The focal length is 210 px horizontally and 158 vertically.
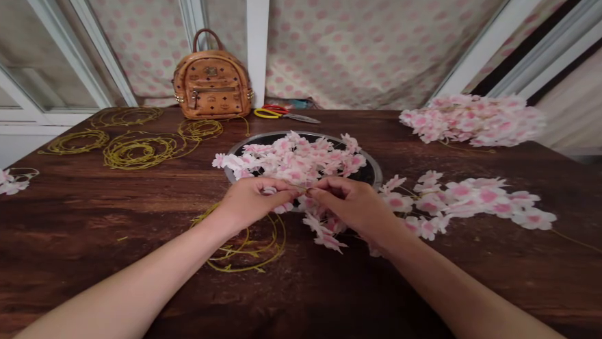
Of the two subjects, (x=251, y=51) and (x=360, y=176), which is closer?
(x=360, y=176)

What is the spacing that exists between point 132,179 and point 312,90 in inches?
27.43

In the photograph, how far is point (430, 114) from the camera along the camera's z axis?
22.78 inches

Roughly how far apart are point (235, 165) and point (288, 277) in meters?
0.226

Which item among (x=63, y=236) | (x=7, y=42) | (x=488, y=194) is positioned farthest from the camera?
(x=7, y=42)

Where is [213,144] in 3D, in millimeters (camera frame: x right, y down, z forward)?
(-203, -77, 466)

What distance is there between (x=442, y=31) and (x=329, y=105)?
14.60 inches

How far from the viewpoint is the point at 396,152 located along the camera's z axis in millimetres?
547

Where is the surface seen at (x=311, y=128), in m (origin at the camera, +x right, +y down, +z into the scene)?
(0.024, -0.152, 0.609)

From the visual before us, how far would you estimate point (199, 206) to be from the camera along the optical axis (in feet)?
1.060

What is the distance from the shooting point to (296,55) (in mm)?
664

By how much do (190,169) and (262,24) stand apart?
488 mm

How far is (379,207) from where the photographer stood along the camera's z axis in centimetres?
26.3

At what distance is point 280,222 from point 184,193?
17.7cm

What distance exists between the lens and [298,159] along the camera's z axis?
0.384 meters

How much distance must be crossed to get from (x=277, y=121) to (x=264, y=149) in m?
0.243

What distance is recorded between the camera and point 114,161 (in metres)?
0.365

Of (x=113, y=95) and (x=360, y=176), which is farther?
(x=113, y=95)

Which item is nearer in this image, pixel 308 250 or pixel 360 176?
pixel 308 250

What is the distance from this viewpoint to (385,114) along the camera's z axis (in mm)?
757

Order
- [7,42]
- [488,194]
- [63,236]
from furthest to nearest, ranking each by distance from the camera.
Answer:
[7,42]
[488,194]
[63,236]

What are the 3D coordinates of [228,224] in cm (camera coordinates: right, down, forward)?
(-7.9, 7.9, 22.1)

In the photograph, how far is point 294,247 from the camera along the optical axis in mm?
298
